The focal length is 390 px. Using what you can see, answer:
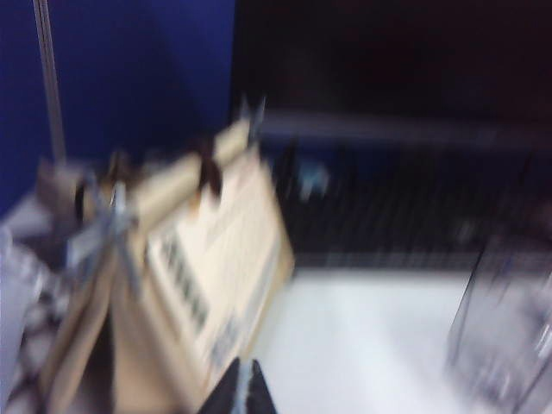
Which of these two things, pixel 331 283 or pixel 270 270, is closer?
pixel 270 270

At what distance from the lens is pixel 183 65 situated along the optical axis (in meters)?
0.513

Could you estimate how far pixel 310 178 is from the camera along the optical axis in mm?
586

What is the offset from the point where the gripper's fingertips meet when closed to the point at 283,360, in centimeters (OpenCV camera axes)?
(0.9, 8.8, 23.0)

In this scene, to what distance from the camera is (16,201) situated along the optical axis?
0.462 m

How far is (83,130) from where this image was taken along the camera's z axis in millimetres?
529

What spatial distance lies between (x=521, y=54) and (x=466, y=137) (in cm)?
10.4

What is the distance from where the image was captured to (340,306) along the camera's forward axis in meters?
0.395

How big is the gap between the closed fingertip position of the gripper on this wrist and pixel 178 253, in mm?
150

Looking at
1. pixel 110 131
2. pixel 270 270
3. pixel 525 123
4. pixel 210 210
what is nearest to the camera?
pixel 210 210

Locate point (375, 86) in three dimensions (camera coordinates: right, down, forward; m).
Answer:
(0.097, -0.127, 0.411)

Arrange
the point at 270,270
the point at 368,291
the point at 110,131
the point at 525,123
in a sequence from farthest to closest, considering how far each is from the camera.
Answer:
the point at 110,131 > the point at 525,123 > the point at 368,291 > the point at 270,270

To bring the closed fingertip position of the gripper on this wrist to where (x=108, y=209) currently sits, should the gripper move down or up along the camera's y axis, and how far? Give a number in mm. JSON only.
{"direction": "up", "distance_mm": 37}

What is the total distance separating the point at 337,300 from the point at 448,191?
270 millimetres

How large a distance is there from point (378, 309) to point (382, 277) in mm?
49

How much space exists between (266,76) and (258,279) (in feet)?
0.633

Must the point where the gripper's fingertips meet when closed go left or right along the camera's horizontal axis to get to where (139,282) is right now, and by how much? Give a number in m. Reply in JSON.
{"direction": "left", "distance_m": 0.065}

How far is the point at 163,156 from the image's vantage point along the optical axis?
558 mm

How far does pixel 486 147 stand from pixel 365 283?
229mm

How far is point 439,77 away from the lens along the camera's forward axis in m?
0.425

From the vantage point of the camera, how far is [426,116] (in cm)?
44.3

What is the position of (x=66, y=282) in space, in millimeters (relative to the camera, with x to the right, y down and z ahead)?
(-202, 69, 367)

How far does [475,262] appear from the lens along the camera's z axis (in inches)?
17.54

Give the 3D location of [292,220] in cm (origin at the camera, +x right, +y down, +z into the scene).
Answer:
(1.1, 1.4, 45.6)

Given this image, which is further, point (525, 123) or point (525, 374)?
point (525, 123)

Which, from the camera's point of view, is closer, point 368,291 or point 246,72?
point 246,72

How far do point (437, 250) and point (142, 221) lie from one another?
0.341 metres
